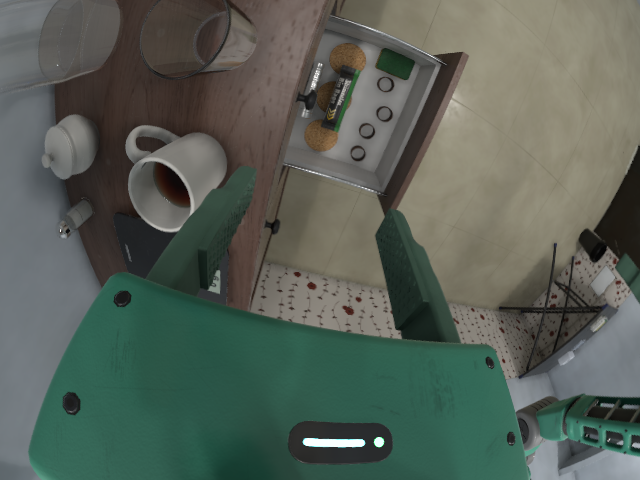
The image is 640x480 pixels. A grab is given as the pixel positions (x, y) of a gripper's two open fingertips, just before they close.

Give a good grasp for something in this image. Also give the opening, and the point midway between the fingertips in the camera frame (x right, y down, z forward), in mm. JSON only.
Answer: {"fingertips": [[53, 122], [68, 180]], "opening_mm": 89, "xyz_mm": [-349, -118, 177]}

